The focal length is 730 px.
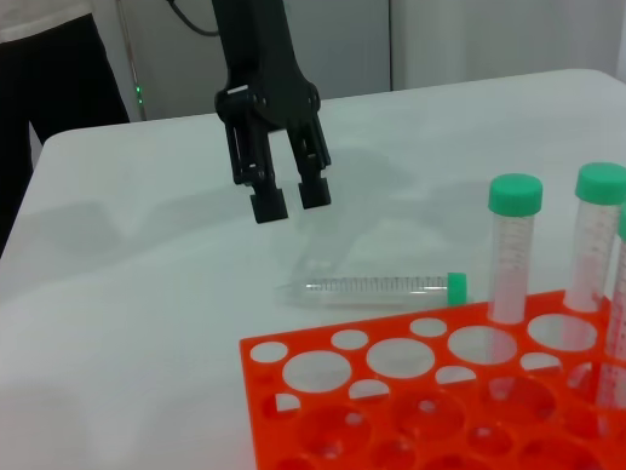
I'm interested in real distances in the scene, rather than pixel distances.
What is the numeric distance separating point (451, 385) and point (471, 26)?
1.361 meters

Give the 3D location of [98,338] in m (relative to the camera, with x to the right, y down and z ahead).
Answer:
(-0.130, 0.063, 0.445)

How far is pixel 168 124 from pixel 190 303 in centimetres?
33.9

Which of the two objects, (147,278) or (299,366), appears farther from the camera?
(147,278)

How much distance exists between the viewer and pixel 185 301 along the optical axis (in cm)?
47.8

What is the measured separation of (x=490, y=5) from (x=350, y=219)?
3.337 ft

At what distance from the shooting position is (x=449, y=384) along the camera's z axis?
30.1 cm

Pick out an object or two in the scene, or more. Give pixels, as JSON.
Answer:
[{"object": "person", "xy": [9, 35]}]

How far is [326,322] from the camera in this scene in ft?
1.476

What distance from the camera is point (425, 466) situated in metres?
0.262

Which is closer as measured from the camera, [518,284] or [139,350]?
[518,284]

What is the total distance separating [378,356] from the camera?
0.375 meters

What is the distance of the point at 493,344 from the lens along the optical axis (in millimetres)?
315

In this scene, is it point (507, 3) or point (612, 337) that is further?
point (507, 3)

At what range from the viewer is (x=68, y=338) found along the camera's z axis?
17.59 inches

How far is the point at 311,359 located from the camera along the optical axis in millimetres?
404

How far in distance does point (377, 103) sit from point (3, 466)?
0.559 meters

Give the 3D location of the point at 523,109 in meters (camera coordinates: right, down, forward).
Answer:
(0.219, -0.130, 0.767)
